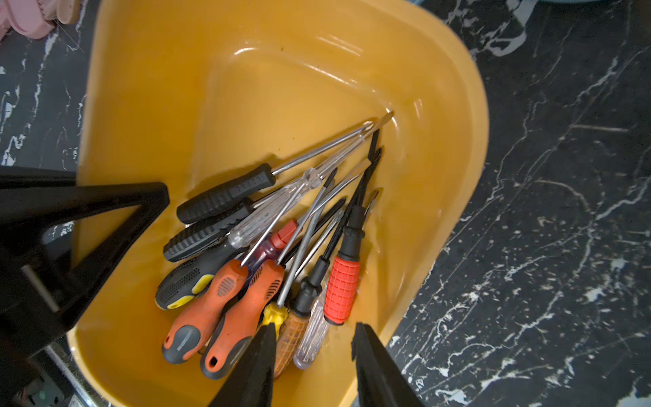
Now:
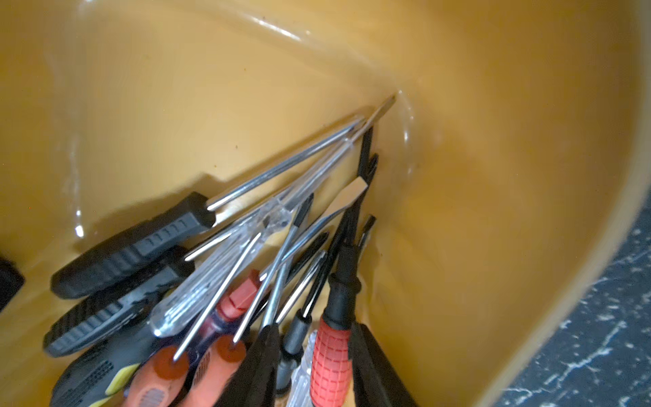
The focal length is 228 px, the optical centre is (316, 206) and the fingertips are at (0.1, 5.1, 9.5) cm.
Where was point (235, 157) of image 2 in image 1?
[291, 144]
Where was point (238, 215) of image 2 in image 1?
[287, 182]
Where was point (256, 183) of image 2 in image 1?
[301, 160]
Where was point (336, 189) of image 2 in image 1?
[352, 167]
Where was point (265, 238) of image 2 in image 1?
[304, 192]
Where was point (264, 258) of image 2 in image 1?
[300, 212]
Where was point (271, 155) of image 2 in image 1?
[312, 144]
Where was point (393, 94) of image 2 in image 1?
[392, 111]
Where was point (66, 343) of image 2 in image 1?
[177, 249]
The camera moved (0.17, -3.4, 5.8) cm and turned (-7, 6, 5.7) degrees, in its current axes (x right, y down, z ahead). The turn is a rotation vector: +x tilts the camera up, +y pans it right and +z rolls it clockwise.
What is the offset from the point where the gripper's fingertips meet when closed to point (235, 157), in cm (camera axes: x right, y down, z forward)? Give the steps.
In image 1: (291, 144)
Lens distortion: small, but non-square pixels can throw off triangulation
Depth ≈ 9.4 cm
Right of the camera = (x - centre x) · depth / focal length = (235 - 316) · 9.4 / 228 = -3.3 cm
Down from the camera = (y - centre y) · depth / focal length = (157 - 206) · 9.4 / 228 = -2.0 cm
Offset = (right, down, depth) - fingertips = (-3.3, -2.0, 9.4) - (0.1, 5.1, 9.5) = (-3.4, -7.1, -0.1) cm
Is that point where the fingertips would close? no
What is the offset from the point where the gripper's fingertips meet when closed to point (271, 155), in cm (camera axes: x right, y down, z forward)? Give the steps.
In image 1: (312, 144)
Lens distortion: small, but non-square pixels can throw off triangulation
Depth ≈ 9.5 cm
Right of the camera = (x - centre x) · depth / focal length = (271 - 316) · 9.5 / 228 = -1.9 cm
Down from the camera = (y - centre y) · depth / focal length = (155 - 206) · 9.5 / 228 = -2.1 cm
Offset = (right, down, depth) - fingertips = (-1.9, -2.1, 9.5) - (0.1, 5.1, 9.5) = (-2.0, -7.2, 0.0) cm
Is that point where the fingertips would close? no
